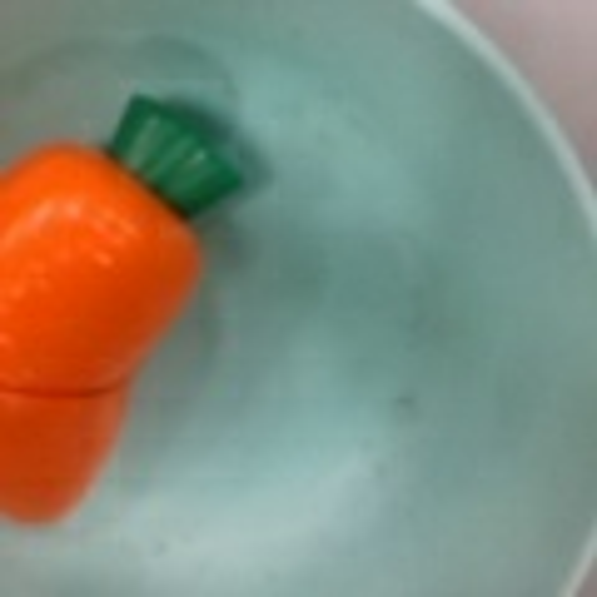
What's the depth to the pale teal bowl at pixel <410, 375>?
About 5.8 inches
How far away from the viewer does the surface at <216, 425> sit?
About 5.9 inches
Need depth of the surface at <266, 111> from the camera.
About 5.2 inches
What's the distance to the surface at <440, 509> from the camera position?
About 5.6 inches
